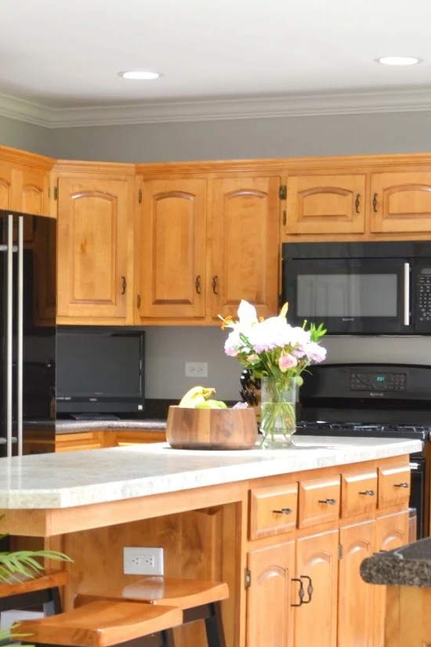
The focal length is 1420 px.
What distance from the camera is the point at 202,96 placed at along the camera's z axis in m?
7.12

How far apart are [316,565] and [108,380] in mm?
3079

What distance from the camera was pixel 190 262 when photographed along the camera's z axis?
6976 mm

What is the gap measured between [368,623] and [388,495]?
0.47 metres

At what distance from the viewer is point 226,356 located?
7449 millimetres

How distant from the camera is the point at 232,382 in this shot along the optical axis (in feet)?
24.4

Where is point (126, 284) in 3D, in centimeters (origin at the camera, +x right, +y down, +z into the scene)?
(-44, -19, 701)

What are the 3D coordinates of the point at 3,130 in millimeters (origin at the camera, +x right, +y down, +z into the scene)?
(-1061, -961, 7117)

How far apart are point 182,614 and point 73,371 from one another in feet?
13.1

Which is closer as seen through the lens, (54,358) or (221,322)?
(54,358)

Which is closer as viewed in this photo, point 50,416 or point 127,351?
point 50,416

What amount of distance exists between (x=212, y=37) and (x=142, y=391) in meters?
2.27

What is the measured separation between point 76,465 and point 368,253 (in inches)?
128

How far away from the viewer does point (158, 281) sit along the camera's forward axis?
23.0ft

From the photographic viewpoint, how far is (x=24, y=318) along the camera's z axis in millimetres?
5823

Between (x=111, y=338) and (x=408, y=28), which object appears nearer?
(x=408, y=28)

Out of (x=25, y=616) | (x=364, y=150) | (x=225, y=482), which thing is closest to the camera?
(x=225, y=482)

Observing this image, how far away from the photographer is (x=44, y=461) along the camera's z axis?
3868mm

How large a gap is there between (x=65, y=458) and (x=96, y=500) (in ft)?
3.32

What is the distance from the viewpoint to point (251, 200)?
6902mm

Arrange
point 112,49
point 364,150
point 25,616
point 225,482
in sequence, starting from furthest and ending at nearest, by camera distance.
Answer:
point 364,150 → point 112,49 → point 25,616 → point 225,482

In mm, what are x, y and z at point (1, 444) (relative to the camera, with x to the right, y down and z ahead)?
(-861, 485, 5664)

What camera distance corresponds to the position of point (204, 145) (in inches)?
290
